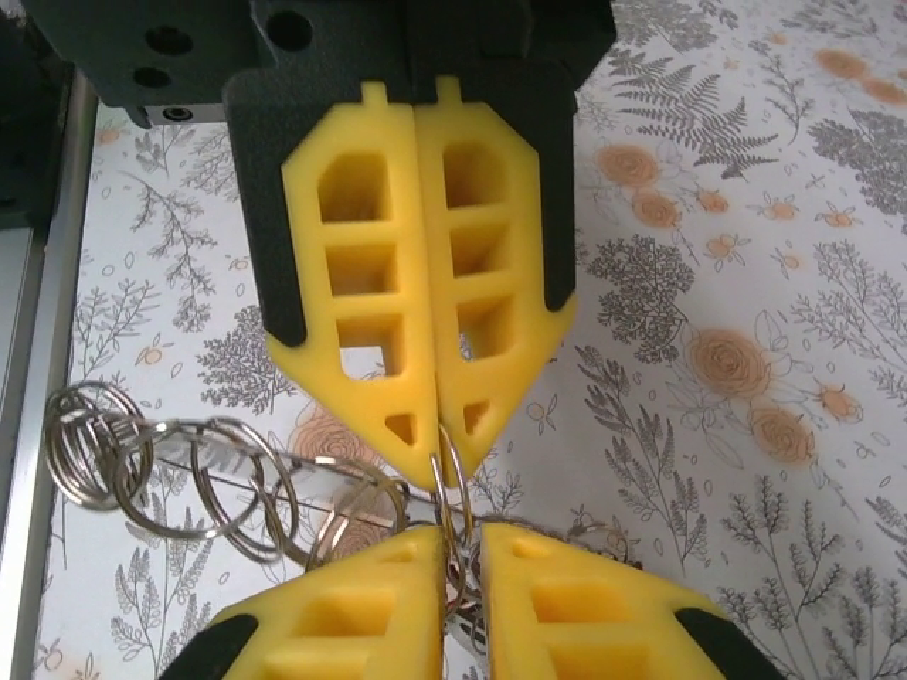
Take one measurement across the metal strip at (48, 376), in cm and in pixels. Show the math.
Real span ≈ 1.9 cm
Edges: (27, 374), (66, 379)
Apparent span = √((66 - 27)² + (379 - 374)²) = 39 px
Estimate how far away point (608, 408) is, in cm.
25.9
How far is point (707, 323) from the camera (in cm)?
28.9
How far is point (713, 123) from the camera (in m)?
0.38
